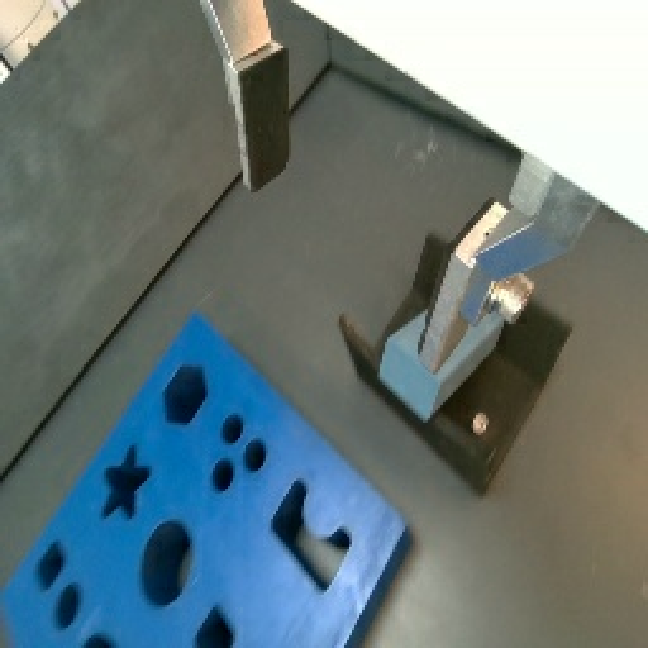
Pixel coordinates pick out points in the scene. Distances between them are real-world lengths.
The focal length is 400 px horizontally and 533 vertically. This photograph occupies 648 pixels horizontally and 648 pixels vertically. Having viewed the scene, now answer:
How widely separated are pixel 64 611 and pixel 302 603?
192mm

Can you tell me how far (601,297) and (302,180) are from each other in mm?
301

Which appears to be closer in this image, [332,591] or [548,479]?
[332,591]

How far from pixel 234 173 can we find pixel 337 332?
218 millimetres

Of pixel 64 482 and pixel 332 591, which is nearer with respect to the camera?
pixel 332 591

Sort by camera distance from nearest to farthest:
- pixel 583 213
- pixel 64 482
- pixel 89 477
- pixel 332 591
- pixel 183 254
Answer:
pixel 583 213 < pixel 332 591 < pixel 89 477 < pixel 64 482 < pixel 183 254

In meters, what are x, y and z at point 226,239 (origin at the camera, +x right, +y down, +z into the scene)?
(-0.103, -0.076, 0.456)

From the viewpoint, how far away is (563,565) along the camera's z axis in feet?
0.831

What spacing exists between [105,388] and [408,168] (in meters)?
0.369

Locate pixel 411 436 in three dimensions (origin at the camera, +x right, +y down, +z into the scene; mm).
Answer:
(75, 65, 313)

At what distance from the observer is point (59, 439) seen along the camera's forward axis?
0.417 meters

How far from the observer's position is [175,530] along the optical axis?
30.5cm

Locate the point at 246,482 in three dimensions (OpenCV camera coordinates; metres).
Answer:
(-0.050, 0.084, 0.284)

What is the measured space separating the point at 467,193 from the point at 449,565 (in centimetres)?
25.3

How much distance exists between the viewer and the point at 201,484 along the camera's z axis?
11.57 inches

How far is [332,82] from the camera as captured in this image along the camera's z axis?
506 millimetres

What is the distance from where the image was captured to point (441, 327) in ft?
0.383

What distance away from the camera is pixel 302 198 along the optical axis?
444 mm

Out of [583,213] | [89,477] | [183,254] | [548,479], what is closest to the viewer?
[583,213]

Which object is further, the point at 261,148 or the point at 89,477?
the point at 89,477

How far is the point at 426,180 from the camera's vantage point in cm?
40.3

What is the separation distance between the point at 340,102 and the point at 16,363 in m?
0.426

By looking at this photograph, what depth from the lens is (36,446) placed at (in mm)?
423
